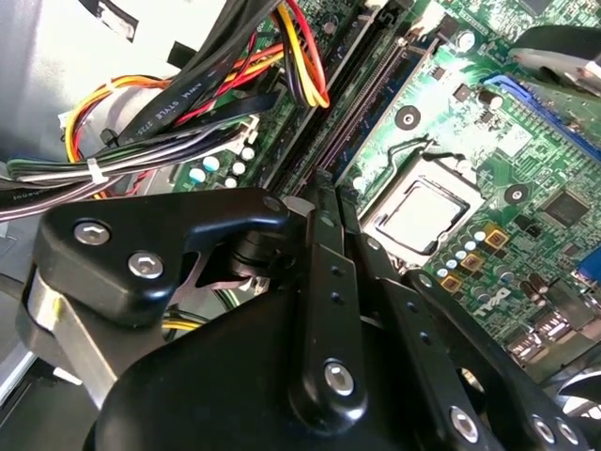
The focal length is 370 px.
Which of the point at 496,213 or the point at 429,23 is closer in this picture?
the point at 429,23

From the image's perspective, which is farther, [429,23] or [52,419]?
[52,419]

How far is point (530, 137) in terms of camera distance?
0.178 m

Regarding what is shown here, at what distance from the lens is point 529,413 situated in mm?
79

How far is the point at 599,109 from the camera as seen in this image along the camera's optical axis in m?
0.112

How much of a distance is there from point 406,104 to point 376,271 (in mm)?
94

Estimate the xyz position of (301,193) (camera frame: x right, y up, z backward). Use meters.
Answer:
(0.002, 0.015, -0.184)

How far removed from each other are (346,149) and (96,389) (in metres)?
0.143

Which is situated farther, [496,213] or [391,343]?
[496,213]

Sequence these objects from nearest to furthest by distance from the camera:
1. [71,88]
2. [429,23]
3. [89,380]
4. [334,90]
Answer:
[89,380], [429,23], [334,90], [71,88]

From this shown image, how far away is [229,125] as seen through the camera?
0.472 feet

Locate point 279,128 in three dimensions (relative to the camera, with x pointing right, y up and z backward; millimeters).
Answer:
(-9, 43, -169)

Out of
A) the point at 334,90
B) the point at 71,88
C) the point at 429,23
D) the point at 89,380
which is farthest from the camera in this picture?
the point at 71,88

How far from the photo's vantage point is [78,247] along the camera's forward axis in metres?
0.067

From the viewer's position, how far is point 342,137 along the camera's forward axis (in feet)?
0.574

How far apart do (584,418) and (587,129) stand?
0.139 m

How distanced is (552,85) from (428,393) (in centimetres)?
11.7

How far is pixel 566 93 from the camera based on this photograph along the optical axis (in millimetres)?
119

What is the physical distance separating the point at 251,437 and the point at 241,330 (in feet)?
0.071

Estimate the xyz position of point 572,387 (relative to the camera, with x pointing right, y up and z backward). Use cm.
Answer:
(13.8, -8.3, -18.6)

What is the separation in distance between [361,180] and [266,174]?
0.049 meters

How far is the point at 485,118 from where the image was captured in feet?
0.568

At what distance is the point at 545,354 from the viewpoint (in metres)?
0.228
